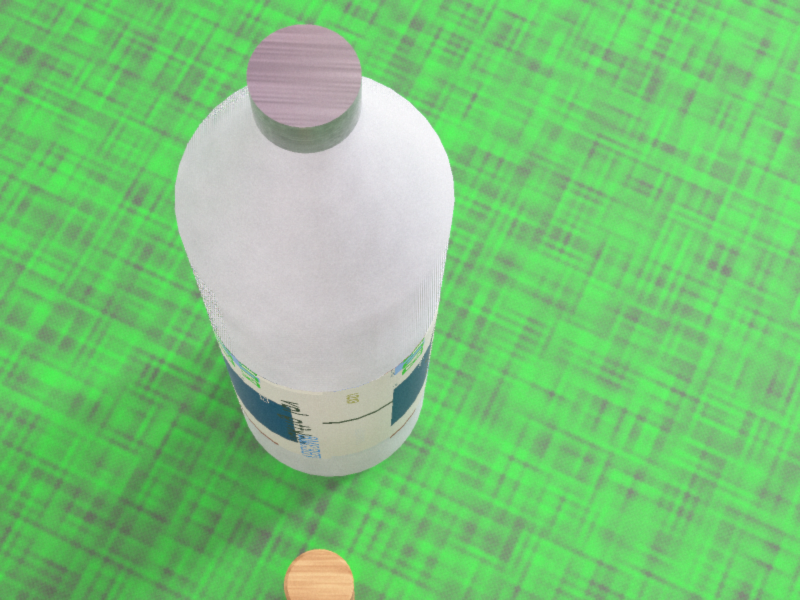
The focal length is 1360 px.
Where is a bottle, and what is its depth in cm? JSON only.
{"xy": [319, 250], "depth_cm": 39.4}
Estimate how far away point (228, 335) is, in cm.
46.5
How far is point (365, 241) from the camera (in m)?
0.397
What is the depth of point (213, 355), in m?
0.652
